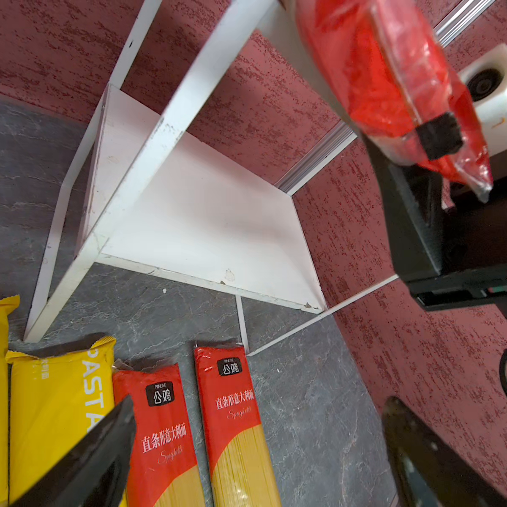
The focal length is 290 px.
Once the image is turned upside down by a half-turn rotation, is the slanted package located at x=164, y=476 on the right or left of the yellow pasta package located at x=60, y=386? left
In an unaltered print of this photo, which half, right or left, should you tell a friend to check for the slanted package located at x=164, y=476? left
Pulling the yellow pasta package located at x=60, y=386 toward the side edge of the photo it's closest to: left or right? left
